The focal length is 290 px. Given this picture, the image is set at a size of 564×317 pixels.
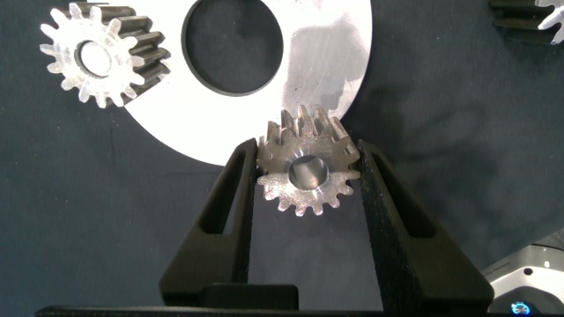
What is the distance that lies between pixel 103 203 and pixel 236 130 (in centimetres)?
11.1

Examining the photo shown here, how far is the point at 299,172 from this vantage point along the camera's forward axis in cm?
11.7

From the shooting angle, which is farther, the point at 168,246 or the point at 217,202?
the point at 168,246

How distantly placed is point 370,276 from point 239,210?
186mm

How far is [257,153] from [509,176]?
6.95 inches

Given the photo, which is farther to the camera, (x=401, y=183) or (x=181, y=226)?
(x=181, y=226)

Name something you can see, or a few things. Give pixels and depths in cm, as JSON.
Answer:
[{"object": "silver plate", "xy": [326, 61], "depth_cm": 14.6}, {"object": "smaller gear", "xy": [307, 167], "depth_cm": 11.7}]

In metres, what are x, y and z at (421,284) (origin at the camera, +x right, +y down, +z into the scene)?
(0.032, 0.029, 0.064)

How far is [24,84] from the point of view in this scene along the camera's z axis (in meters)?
0.154

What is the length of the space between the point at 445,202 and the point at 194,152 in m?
0.170

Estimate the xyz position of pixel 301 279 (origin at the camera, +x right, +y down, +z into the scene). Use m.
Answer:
(0.016, 0.099, 0.231)

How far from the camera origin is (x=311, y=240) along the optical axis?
0.211 metres

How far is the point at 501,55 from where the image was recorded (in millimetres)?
150

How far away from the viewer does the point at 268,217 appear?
0.201 m

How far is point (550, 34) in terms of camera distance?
0.410ft

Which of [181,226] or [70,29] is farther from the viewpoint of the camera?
[181,226]

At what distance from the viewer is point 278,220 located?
202 millimetres

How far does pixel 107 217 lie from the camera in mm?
199
